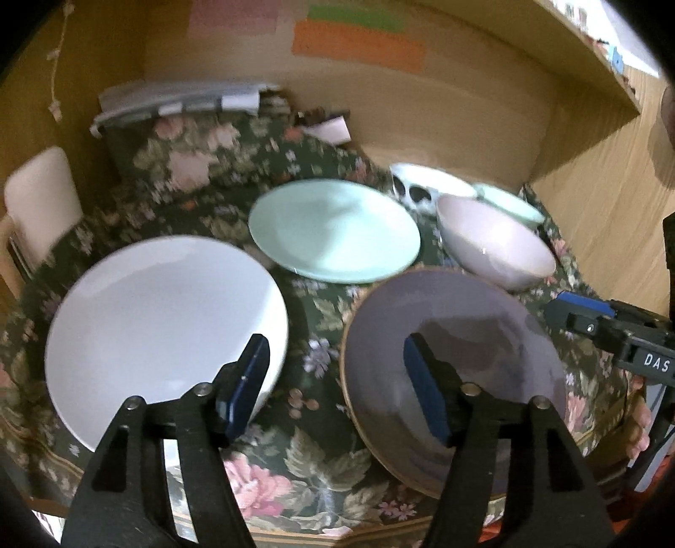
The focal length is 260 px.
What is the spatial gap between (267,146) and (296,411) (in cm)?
26.0

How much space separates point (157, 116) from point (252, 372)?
28.0 cm

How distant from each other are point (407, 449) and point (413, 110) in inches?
17.18

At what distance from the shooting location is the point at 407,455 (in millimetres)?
111

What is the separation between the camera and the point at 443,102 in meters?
0.331

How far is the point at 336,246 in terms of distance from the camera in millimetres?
257

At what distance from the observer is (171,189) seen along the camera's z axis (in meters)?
0.242

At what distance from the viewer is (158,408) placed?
0.062 meters

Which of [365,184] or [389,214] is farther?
[365,184]

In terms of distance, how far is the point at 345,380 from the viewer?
0.133 metres

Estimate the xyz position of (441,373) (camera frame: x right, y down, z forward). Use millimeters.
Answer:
(37, 35, 81)

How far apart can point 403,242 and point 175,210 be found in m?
0.265

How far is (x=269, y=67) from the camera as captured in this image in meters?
0.282

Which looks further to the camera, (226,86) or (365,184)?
(365,184)

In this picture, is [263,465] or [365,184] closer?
[263,465]

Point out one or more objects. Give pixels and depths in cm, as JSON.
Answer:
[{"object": "white plate", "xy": [160, 320], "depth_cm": 16.0}, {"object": "purple plate", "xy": [456, 337], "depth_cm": 18.5}, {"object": "mint plate", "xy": [333, 229], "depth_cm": 27.6}]

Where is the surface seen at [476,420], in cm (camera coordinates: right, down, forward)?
(3.9, 4.1, 5.6)

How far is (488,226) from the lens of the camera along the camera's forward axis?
0.290 metres
